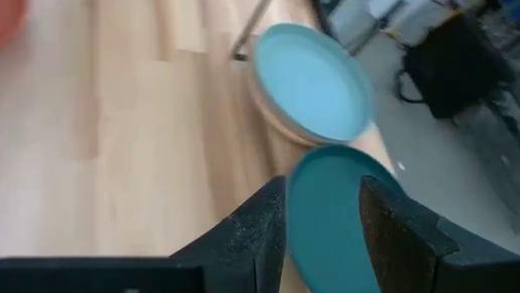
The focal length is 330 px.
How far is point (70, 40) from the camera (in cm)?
36.9
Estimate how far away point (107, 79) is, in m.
0.370
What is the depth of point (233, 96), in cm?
45.7
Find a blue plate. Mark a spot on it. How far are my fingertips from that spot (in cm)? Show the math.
Where the fingertips would meet: pixel (327, 187), depth ≈ 10.9 cm
Blue plate: pixel (314, 83), depth ≈ 48.1 cm
Ahead = object depth − fingertip depth = 48.1 − 10.9 = 37.2 cm
Right of the fingertips ≈ 1.7 cm
Down from the fingertips ≈ -9.0 cm
Distance = √(ahead² + right² + down²) = √(37.2² + 1.7² + (-9.0)²) = 38.3 cm
